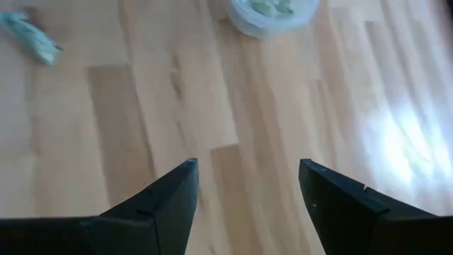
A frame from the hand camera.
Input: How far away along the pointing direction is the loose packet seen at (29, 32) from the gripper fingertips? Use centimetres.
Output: Approx. 12.3cm.
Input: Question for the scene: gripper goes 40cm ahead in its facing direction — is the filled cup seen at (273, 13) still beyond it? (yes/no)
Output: No.
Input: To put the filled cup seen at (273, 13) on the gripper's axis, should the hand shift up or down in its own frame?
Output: Up.
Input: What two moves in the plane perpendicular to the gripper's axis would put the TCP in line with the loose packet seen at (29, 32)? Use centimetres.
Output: 18.8cm to the left, then 6.5cm up.
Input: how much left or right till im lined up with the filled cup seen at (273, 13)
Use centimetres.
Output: 3.5cm to the right.
